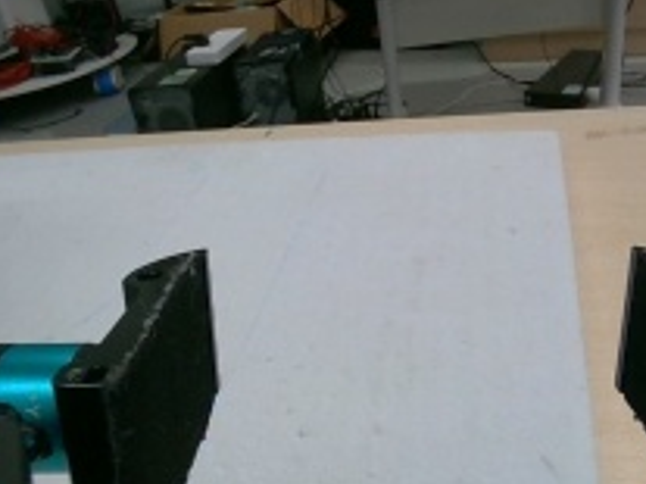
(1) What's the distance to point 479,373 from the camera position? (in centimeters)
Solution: about 22.7 centimetres
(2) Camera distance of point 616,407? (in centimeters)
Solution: about 22.4 centimetres
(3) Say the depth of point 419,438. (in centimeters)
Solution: about 20.6 centimetres
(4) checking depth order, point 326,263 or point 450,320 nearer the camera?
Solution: point 450,320
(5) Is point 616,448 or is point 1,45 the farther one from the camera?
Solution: point 1,45
